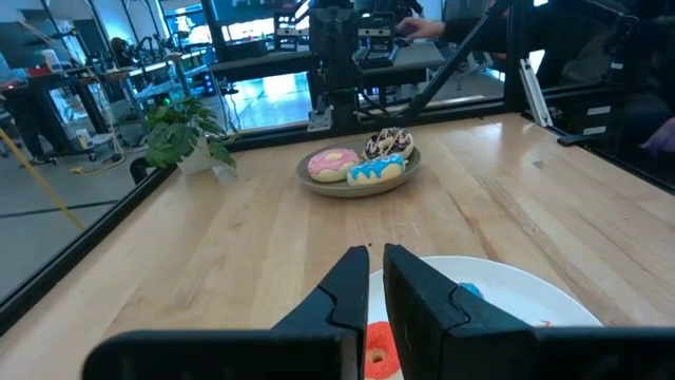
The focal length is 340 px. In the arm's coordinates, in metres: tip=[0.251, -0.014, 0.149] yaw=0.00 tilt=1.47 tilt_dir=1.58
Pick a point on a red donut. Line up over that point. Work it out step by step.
Red donut: pixel (380, 354)
Where the gripper would land: below the image
Error right in the image ≈ -0.001 m
Error up in the image ≈ 0.068 m
Image right, in the arm's axes = (cos(yaw), sin(yaw)) = (cos(0.00), sin(0.00)) = (1.000, 0.000)
Image up, in the arm's axes = (-sin(yaw), cos(yaw)) = (0.000, 1.000)
Move = error right × image right + error up × image up = -0.001 × (1.000, 0.000) + 0.068 × (0.000, 1.000) = (-0.001, 0.068) m
Target = tip + move = (0.251, -0.014) + (-0.001, 0.068) = (0.250, 0.054) m
Distance to move = √((-0.001)² + 0.068²) = 0.068 m
Lined up already (within 0.02 m)? 0.068 ≥ 0.02, so no
